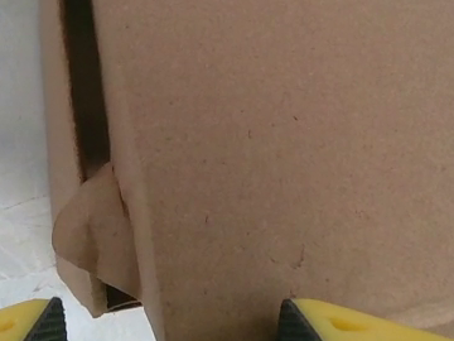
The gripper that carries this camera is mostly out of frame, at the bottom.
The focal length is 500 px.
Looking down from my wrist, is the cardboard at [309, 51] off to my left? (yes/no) No
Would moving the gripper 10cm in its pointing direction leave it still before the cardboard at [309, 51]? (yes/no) No
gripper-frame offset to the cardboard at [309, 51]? 3.3cm to the right, 3.9cm up and 4.7cm forward
